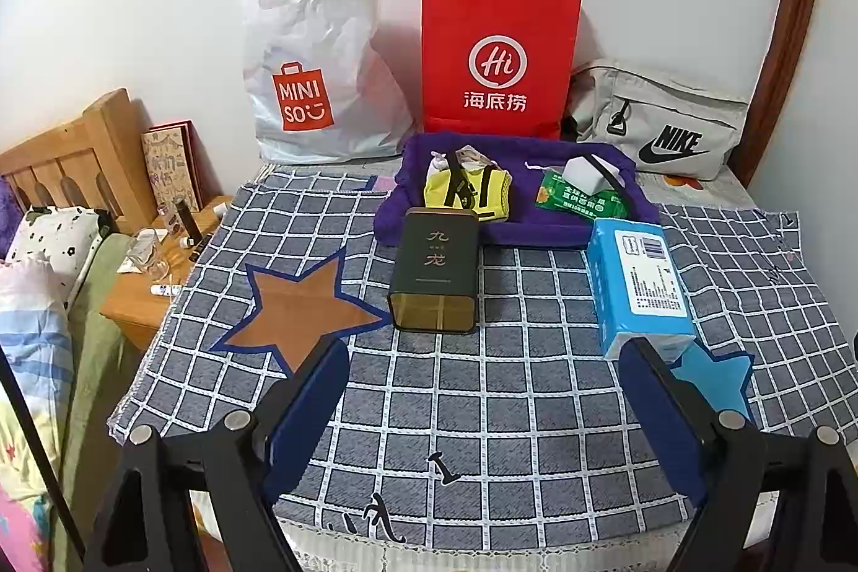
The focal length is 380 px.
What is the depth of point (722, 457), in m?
0.06
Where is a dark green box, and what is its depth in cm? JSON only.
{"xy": [433, 284], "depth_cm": 33.6}
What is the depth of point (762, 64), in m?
0.62
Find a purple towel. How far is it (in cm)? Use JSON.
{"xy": [533, 225], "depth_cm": 44.5}
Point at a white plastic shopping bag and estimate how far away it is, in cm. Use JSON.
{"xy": [326, 97], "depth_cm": 45.9}
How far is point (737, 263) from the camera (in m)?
0.47
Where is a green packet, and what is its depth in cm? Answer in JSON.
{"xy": [557, 195], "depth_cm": 51.2}
